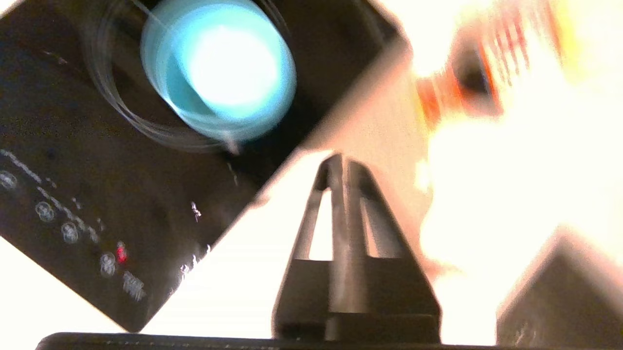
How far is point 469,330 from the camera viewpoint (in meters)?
0.35

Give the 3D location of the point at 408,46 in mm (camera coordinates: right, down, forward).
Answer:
(111, -153, 366)

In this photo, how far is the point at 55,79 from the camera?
324mm

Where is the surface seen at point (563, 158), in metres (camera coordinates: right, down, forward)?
(0.298, -0.024, 0.373)

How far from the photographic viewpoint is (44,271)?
0.32 meters

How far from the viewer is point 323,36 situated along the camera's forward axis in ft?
1.17

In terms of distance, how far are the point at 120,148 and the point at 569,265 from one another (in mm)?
529

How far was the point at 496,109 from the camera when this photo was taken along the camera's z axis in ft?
1.22

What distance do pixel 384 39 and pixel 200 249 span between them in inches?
12.24

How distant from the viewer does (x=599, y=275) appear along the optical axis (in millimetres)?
381

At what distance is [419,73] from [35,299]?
0.48m

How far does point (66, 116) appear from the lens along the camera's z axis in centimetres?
32.5

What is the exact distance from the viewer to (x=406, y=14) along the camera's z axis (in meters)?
0.36

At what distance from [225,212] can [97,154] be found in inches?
5.73

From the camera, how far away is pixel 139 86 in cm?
33.3

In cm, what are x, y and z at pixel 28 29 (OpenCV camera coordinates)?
(-28.9, -15.2, 32.1)

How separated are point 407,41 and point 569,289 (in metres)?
0.35

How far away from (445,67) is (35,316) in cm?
51.8
